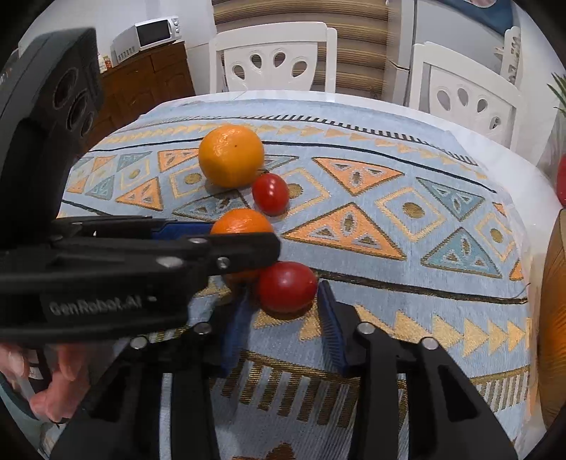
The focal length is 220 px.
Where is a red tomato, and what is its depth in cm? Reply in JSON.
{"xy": [286, 285], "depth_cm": 10.7}
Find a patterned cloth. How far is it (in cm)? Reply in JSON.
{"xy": [393, 214], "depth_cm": 15.1}
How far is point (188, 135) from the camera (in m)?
0.250
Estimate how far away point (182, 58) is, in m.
1.140
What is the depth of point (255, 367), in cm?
10.1
